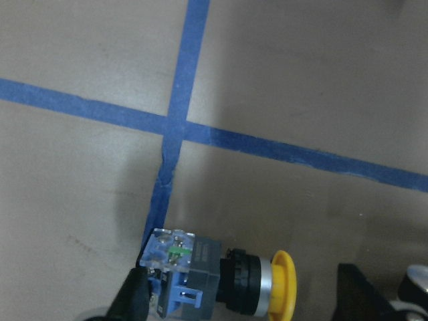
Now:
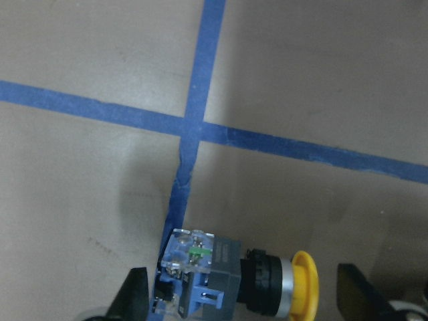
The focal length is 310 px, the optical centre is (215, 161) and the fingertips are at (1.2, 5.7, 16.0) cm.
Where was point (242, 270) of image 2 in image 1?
[221, 269]
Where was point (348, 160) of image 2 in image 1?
[328, 162]
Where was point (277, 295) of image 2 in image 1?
[255, 294]
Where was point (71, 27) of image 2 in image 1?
[54, 22]
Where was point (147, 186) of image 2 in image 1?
[128, 185]
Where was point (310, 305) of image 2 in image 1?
[288, 304]
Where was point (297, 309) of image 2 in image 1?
[276, 308]
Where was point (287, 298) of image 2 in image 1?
[266, 297]
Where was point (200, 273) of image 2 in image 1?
[180, 272]
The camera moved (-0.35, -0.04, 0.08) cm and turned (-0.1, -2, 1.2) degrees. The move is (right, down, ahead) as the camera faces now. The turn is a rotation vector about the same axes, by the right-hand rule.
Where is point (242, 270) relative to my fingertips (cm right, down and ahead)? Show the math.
In image 1: (221, 269)
Lens distortion: small
With the camera's turn undone = (221, 269) rotated by (0.1, 2, -1.2) degrees = (234, 268)
Parallax in x = 234 - 242 = -8 px, too small to triangulate
Depth by eye ~ 15.2 cm
Right of the camera = (x - centre x) * depth / focal length = (242 - 215) * 15.2 / 310 = 1.3 cm
Down from the camera = (y - centre y) * depth / focal length = (270 - 161) * 15.2 / 310 = 5.3 cm
Offset = (right, down, depth) - fingertips = (1.3, 5.3, 15.2) - (1.2, 5.7, 16.0) = (0.1, -0.4, -0.8) cm
Between the fingers? yes
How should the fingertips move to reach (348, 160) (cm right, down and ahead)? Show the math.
In image 1: (328, 162)
Lens distortion: small
With the camera's turn undone = (328, 162) rotated by (0.1, 2, -1.2) degrees = (340, 159)
Parallax in x = 340 - 348 = -8 px, too small to triangulate
Depth by eye ~ 16.9 cm
Right of the camera = (x - centre x) * depth / focal length = (348 - 215) * 16.9 / 310 = 7.3 cm
Down from the camera = (y - centre y) * depth / focal length = (160 - 161) * 16.9 / 310 = -0.1 cm
Offset = (right, down, depth) - fingertips = (7.3, -0.1, 16.9) - (1.2, 5.7, 16.0) = (6.1, -5.8, 0.9) cm
Between the fingers? no
